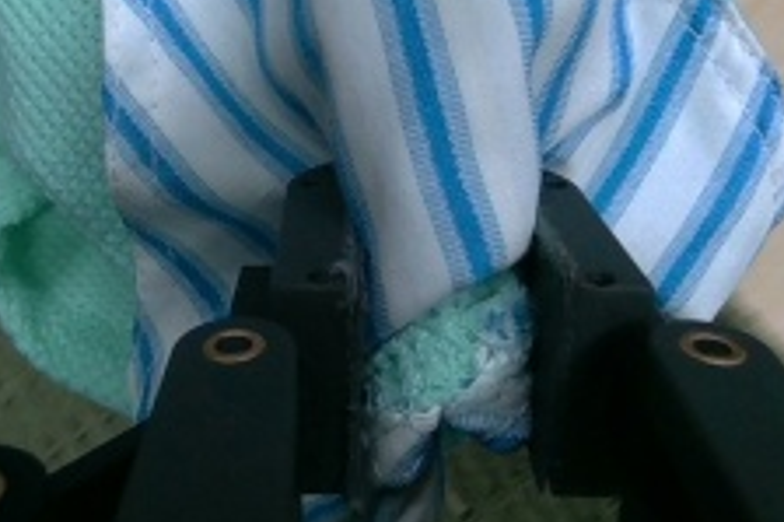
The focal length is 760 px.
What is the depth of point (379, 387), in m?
0.09
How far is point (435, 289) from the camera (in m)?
0.09
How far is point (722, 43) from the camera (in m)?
0.10
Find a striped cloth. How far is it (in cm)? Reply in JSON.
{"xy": [414, 1], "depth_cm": 8.6}
